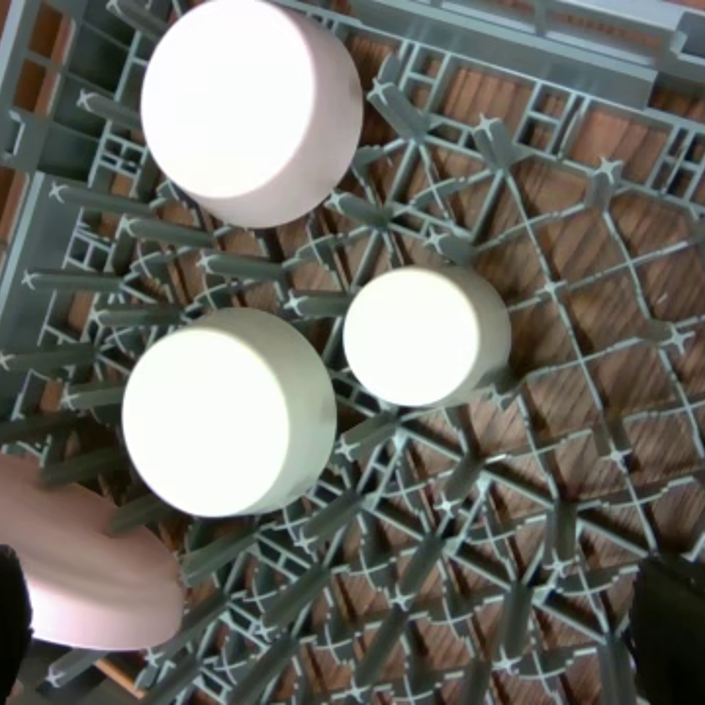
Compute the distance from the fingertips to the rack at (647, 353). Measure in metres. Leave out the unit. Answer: 0.289
